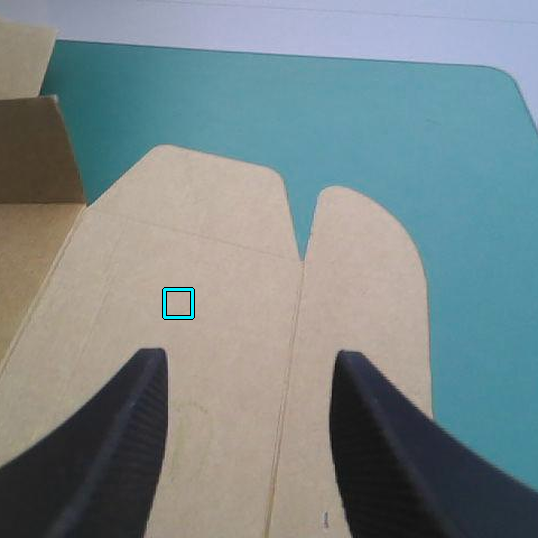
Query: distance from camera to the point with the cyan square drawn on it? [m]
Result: About 0.427 meters.
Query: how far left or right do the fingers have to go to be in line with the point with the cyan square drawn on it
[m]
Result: 0.052 meters left.
